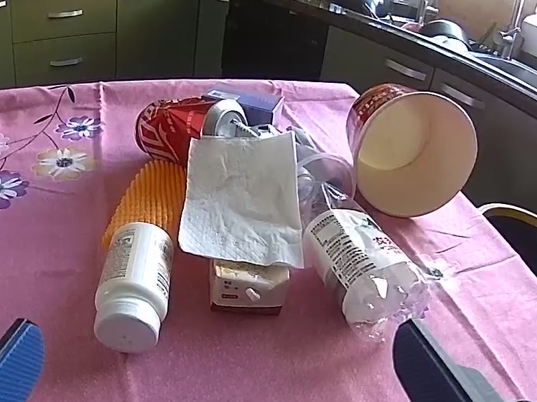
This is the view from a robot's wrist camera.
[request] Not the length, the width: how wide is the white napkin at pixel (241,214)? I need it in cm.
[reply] Just about 8.8 cm.
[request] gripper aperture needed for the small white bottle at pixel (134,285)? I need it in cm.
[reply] I'd estimate 4.4 cm.
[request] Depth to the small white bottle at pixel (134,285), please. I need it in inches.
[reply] The camera is 9.8 in from the small white bottle at pixel (134,285).
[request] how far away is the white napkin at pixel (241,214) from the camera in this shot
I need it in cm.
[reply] 32.5 cm.
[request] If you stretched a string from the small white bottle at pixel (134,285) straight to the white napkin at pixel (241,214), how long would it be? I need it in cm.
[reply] Roughly 11.1 cm.
